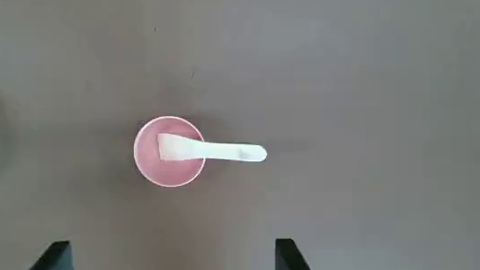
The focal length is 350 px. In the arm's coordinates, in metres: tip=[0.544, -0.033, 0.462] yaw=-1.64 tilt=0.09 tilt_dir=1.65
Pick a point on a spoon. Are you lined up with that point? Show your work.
Spoon: pixel (212, 149)
Going straight down, the gripper lands at: (216, 118)
Gap right in the image: about -0.002 m
Gap up in the image: about -0.040 m
Image right, in the arm's axes = (cos(yaw), sin(yaw)) = (cos(-1.64), sin(-1.64)) = (-0.069, -0.998)
Image up, in the arm's axes = (-sin(yaw), cos(yaw)) = (0.998, -0.069)
Move = gap right * image right + gap up * image up = -0.002 * (-0.069, -0.998) + (-0.040) * (0.998, -0.069) = (-0.040, 0.005) m
Target = tip + move = (0.544, -0.033) + (-0.040, 0.005) = (0.504, -0.028) m
Length of the move = sqrt((-0.040)^2 + 0.005^2) = 0.040 m
Lined up (within 0.02 m)? 0.040 >= 0.02, so no
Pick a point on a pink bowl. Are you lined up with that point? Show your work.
Pink bowl: pixel (148, 152)
Going straight down, the gripper lands at: (216, 118)
Gap right in the image: about -0.115 m
Gap up in the image: about -0.056 m
Image right, in the arm's axes = (cos(yaw), sin(yaw)) = (cos(-1.64), sin(-1.64)) = (-0.069, -0.998)
Image up, in the arm's axes = (-sin(yaw), cos(yaw)) = (0.998, -0.069)
Move = gap right * image right + gap up * image up = -0.115 * (-0.069, -0.998) + (-0.056) * (0.998, -0.069) = (-0.048, 0.119) m
Target = tip + move = (0.544, -0.033) + (-0.048, 0.119) = (0.496, 0.086) m
Length of the move = sqrt((-0.048)^2 + 0.119^2) = 0.128 m
Lined up (within 0.02 m)? 0.128 >= 0.02, so no
